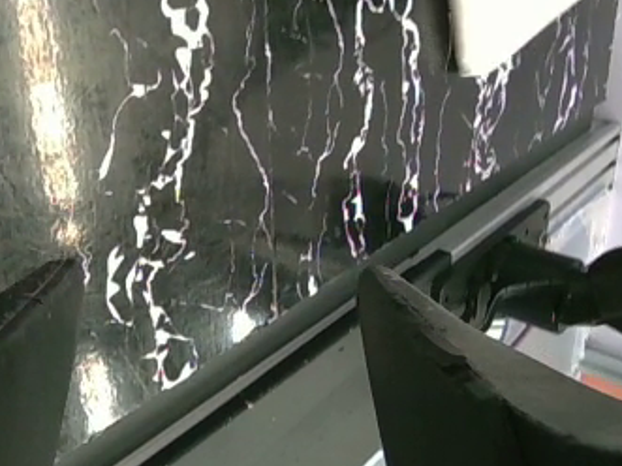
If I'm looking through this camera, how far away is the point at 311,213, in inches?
That's 16 in.
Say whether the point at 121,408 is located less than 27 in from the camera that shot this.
yes
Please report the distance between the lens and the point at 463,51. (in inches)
It's roughly 19 in from the lens.
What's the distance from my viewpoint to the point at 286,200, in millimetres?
About 392 mm from the camera.
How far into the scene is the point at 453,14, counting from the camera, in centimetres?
48 cm or so.
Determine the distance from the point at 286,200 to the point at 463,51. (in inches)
7 in
